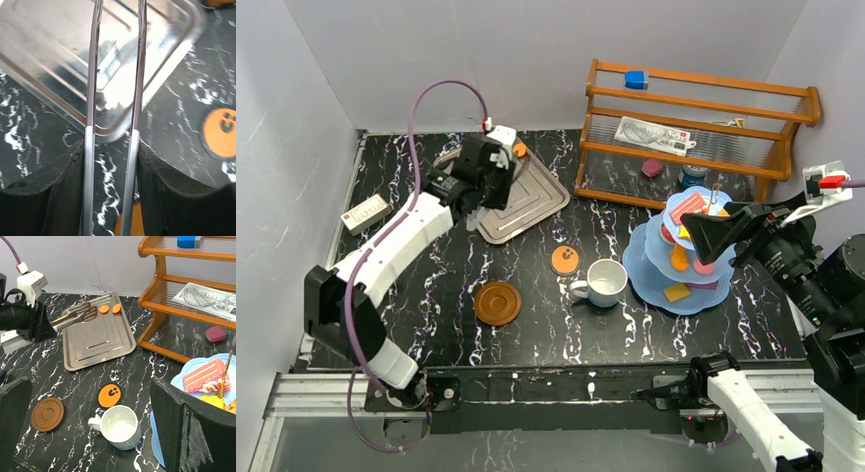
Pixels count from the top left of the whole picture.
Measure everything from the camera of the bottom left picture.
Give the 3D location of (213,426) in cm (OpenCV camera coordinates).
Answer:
(3.1, 2.3, 7.1)

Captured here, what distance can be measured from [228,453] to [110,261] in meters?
0.86

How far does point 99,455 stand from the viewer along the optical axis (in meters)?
0.54

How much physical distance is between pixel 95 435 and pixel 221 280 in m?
0.59

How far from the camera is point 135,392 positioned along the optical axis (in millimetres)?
624

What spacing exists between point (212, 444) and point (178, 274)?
0.71m

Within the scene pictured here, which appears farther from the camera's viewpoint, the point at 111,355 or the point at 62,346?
the point at 62,346

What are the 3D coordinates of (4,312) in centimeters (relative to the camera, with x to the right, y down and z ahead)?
(-23.3, -8.6, 42.0)

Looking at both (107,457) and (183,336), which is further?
(183,336)

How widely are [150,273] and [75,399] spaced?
20.58 inches

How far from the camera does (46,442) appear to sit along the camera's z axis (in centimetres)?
59.0

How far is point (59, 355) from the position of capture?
784 millimetres

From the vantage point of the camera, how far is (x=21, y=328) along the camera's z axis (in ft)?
1.53

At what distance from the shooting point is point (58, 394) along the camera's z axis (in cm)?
68.2

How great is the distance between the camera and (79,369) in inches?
28.08

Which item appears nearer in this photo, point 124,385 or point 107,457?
point 107,457

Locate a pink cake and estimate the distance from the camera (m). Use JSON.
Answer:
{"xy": [203, 375], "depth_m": 0.362}

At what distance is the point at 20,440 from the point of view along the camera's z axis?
61.2cm
